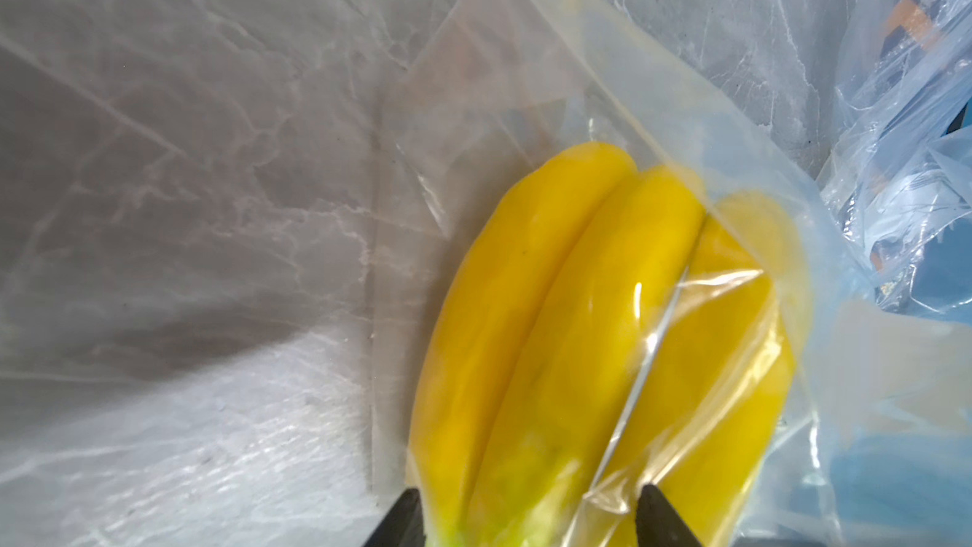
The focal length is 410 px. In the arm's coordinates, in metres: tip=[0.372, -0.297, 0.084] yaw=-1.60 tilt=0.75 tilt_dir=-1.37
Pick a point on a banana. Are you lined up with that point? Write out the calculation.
Banana: at (609, 294)
Where the gripper would land if lowered straight down: (534, 509)
Error right in the image ~ 0.024 m
Error up in the image ~ 0.043 m
Image right, in the arm's axes = (cos(yaw), sin(yaw)) = (cos(-1.60), sin(-1.60)) = (-0.029, -1.000)
Image up, in the arm's axes = (-sin(yaw), cos(yaw)) = (1.000, -0.029)
Move = error right * image right + error up * image up = 0.024 * (-0.029, -1.000) + 0.043 * (1.000, -0.029) = (0.042, -0.025) m
New position = tip + move = (0.372, -0.297) + (0.042, -0.025) = (0.414, -0.322) m
Distance to move = sqrt(0.042**2 + (-0.025)**2) = 0.049 m
Lined up (within 0.02 m)? 0.049 >= 0.02, so no
